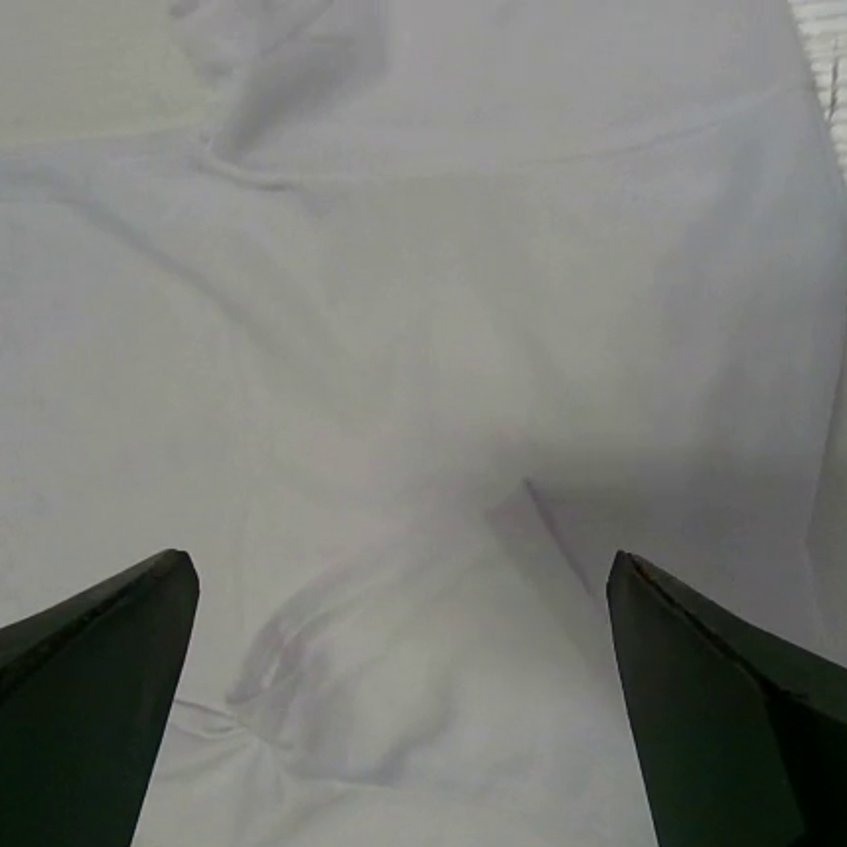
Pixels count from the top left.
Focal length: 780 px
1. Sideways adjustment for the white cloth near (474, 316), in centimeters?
right 1.9
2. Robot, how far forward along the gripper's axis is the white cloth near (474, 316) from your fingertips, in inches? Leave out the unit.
4.9
